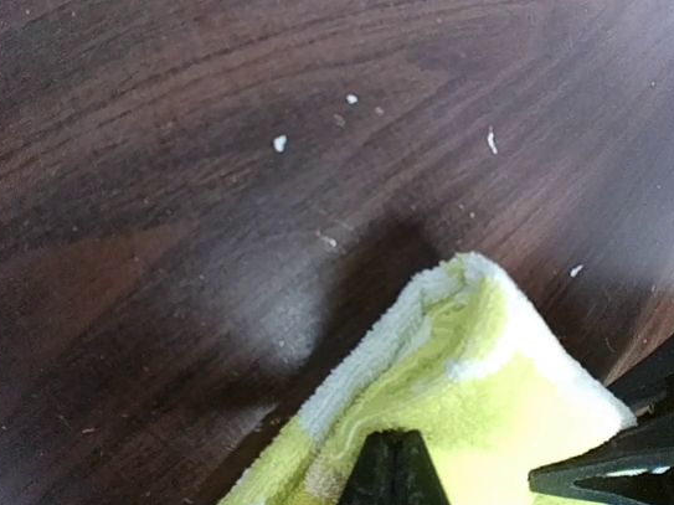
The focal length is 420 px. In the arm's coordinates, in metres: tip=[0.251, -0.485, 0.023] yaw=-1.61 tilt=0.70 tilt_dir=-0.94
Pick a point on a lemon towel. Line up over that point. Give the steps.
Lemon towel: at (462, 364)
Going straight down, the gripper lands at: (363, 424)
Gap right in the picture ≈ 0.005 m
Gap up in the picture ≈ 0.026 m
Picture right, in the arm's axes = (cos(yaw), sin(yaw)) = (cos(-1.61), sin(-1.61)) = (-0.039, -0.999)
Picture up, in the arm's axes = (-sin(yaw), cos(yaw)) = (0.999, -0.039)
Move = gap right * picture right + gap up * picture up = 0.005 * (-0.039, -0.999) + 0.026 * (0.999, -0.039) = (0.026, -0.006) m
Goal = tip + move = (0.251, -0.485) + (0.026, -0.006) = (0.277, -0.491) m
Length of the move = sqrt(0.026^2 + (-0.006)^2) = 0.027 m
Lined up before moving (within 0.02 m)? 0.027 >= 0.02, so no
